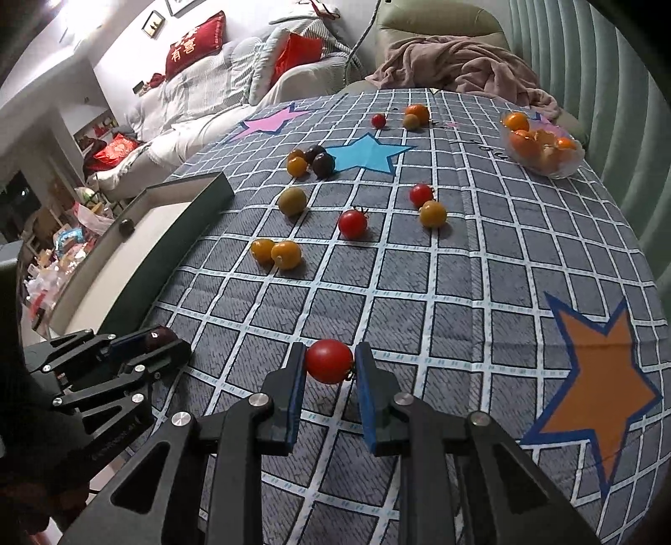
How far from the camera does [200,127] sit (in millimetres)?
1124

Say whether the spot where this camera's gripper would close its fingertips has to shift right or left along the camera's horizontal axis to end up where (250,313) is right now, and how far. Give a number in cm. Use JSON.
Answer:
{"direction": "left", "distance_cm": 5.7}

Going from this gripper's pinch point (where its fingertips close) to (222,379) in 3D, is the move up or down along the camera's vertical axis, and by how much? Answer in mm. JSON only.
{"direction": "down", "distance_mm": 24}

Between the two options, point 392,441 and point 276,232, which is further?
point 276,232

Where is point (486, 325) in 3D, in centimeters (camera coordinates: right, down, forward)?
(9.5, 2.4, 13.4)

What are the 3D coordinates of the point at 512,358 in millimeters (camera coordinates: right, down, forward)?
(106, 42, 118)

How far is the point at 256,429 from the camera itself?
2.57 inches

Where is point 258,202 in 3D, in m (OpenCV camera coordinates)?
(-0.075, -0.090, 0.258)

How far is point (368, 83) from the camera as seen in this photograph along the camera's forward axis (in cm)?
75.0

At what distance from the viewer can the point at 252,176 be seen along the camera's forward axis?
1.017 feet

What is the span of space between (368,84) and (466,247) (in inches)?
36.39

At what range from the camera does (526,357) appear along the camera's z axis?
0.12 m

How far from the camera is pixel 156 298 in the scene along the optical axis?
0.21 meters

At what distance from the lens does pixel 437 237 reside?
0.604 ft

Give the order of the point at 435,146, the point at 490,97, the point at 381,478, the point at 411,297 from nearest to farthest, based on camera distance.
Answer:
1. the point at 381,478
2. the point at 411,297
3. the point at 435,146
4. the point at 490,97

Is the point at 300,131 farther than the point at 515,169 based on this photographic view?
Yes

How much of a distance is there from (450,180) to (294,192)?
0.508ft

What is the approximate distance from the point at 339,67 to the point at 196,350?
1288mm

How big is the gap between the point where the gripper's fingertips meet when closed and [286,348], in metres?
0.04

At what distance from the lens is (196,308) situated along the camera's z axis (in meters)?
0.19

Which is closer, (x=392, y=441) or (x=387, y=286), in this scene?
(x=392, y=441)

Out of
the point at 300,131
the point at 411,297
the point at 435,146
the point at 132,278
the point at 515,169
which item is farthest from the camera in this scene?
the point at 300,131

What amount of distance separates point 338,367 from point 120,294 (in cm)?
20.0

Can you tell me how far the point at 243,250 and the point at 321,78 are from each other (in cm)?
93.8

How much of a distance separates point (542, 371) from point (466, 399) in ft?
0.18

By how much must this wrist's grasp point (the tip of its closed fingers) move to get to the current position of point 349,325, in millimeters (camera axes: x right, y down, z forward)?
(11, -13, 27)

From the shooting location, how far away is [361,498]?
0.10 metres
